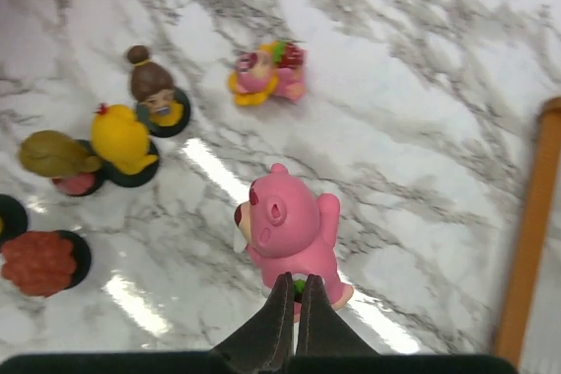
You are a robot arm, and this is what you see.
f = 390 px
- the brown-haired figurine at 62,159 actual length (inches): 2.4
- the brown-haired figurine at 62,159 physical width (inches): 1.3
- the brown-haired figurine at 62,159 observed depth (inches): 10.3
